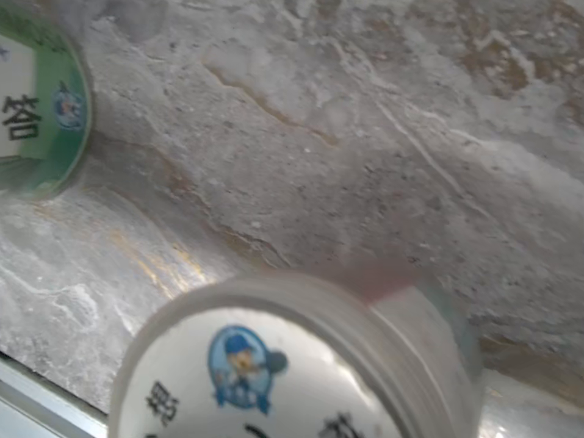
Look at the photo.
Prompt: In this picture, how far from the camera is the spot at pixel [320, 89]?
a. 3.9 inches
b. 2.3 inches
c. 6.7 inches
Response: c

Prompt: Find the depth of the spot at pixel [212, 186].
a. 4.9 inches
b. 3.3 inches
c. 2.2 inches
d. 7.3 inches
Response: d

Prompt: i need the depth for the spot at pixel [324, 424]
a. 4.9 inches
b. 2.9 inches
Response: b

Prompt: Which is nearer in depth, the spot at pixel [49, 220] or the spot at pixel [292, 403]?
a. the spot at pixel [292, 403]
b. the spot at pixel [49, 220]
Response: a

